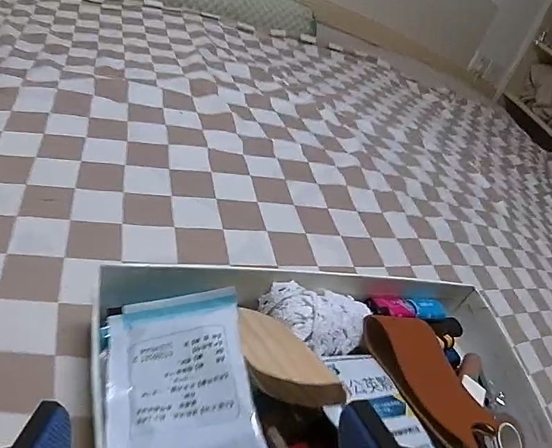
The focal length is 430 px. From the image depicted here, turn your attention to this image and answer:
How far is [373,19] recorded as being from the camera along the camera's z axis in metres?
1.18

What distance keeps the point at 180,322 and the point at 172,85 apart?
382mm

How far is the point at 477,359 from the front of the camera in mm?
288

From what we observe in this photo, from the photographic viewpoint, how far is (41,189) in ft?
0.97

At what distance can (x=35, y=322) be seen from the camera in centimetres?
21.2

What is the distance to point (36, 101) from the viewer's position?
0.38 m

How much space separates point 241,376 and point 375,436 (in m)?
0.10

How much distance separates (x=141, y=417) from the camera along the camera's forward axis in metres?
0.16

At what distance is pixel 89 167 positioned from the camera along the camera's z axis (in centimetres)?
33.7

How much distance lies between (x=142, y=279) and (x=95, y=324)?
46 millimetres

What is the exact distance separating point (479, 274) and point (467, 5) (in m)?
1.17

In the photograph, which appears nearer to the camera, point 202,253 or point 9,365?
point 9,365

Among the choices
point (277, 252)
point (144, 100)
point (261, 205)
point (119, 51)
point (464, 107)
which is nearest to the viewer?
point (277, 252)

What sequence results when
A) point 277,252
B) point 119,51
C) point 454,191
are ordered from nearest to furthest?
point 277,252 < point 119,51 < point 454,191

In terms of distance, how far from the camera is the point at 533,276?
55.3 centimetres

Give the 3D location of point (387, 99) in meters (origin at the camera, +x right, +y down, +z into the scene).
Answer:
(0.240, -0.266, 0.861)

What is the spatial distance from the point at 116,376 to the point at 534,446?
314 mm

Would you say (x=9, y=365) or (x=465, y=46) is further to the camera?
(x=465, y=46)

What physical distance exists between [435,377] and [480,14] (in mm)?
1463

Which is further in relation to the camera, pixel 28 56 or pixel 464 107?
pixel 464 107

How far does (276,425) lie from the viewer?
198mm

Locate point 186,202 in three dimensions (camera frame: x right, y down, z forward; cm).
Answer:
(-7.3, -1.9, 34.9)

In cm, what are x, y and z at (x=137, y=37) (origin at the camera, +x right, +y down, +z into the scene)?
(-20.6, -30.8, 62.1)
